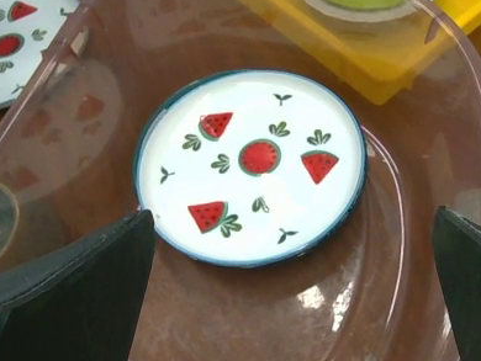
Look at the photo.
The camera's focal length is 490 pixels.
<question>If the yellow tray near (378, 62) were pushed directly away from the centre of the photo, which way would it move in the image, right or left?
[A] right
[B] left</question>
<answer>A</answer>
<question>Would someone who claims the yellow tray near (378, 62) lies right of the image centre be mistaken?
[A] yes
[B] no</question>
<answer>B</answer>
